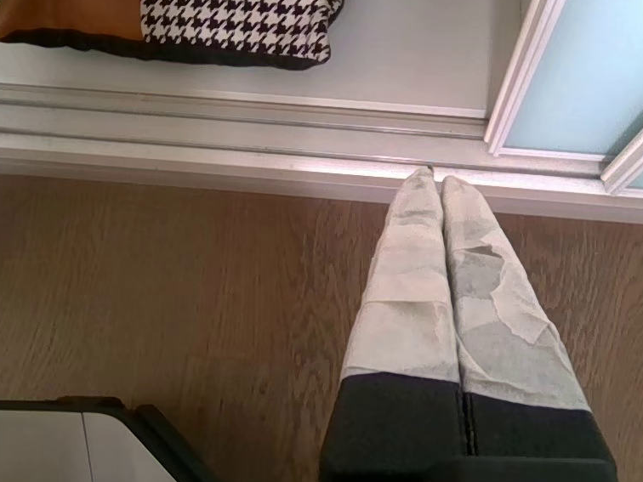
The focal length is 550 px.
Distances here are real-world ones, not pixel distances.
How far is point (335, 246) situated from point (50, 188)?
39.4 cm

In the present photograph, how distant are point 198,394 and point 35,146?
0.372 m

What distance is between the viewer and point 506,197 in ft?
2.209

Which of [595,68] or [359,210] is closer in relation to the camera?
[595,68]

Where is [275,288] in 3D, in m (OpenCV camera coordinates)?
(-0.056, 0.060, 0.715)

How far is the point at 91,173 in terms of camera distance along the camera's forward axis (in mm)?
764

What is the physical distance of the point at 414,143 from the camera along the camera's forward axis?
674 mm

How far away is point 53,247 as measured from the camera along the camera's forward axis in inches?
29.92

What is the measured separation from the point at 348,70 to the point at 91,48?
31.3cm

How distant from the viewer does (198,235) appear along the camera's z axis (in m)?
0.744

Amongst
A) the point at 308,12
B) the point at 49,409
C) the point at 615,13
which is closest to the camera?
the point at 615,13

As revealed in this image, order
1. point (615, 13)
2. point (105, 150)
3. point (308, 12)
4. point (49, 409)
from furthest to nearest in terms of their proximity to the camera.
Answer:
point (105, 150), point (308, 12), point (49, 409), point (615, 13)

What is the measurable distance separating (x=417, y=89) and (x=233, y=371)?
0.418 metres

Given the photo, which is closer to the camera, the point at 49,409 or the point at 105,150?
the point at 49,409

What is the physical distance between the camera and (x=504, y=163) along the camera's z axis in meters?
0.650

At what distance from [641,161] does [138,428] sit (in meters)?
0.535

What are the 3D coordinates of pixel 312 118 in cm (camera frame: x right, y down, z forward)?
(-1.0, -15.6, 69.7)

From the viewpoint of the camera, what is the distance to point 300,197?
74.3cm

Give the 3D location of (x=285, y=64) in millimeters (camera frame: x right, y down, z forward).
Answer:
(-39, -197, 613)

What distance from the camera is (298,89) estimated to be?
701mm

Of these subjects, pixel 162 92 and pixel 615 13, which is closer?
pixel 615 13

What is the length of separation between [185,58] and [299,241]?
0.859 ft

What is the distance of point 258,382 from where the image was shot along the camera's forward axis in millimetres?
687
